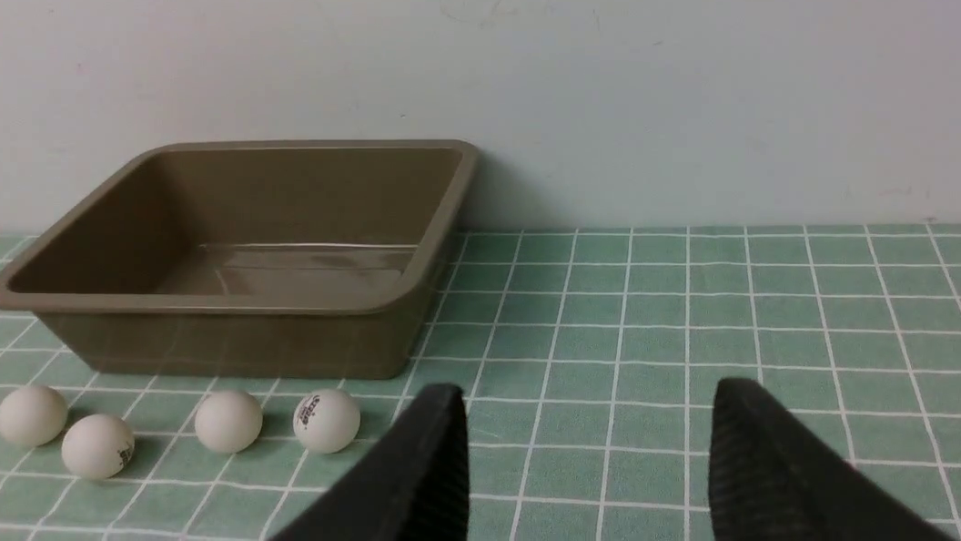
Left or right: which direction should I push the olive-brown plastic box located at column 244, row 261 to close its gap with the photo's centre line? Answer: right
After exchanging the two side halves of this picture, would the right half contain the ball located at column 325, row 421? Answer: yes
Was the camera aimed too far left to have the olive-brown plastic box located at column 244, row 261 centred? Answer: no
